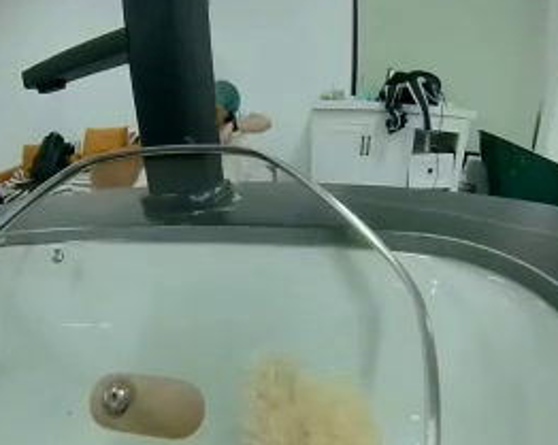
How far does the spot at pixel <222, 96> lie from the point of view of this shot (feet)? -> 5.7 feet
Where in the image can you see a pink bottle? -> no pink bottle in view
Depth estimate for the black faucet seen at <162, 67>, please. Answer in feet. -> 0.7 feet
